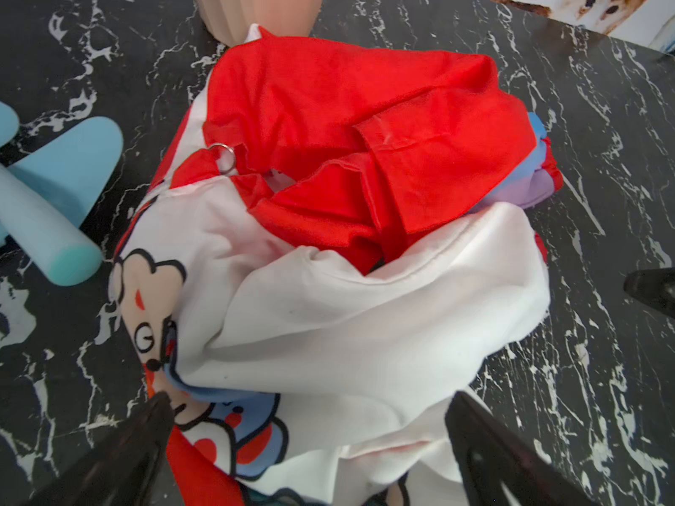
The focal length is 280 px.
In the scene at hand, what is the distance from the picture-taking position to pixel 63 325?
159 millimetres

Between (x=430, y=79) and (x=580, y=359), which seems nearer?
(x=430, y=79)

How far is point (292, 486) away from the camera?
0.437 feet

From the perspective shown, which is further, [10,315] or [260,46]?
[260,46]

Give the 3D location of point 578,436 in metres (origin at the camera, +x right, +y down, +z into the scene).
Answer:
(0.197, 0.141, 0.254)

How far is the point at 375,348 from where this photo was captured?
153mm

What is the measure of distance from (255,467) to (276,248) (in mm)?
111

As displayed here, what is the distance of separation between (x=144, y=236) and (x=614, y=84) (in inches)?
25.29

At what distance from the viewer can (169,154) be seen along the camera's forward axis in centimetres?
20.3

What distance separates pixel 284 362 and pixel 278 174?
122mm

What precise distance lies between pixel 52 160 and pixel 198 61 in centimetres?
14.2

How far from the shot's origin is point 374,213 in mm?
174

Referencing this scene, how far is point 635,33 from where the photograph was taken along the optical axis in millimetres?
536

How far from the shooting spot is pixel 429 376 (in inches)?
6.10

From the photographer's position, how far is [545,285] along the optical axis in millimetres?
203

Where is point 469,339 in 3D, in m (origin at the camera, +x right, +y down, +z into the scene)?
(0.074, 0.045, 0.168)

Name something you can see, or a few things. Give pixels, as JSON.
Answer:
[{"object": "small metal ring", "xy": [226, 157]}]

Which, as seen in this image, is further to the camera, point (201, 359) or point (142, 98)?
point (142, 98)
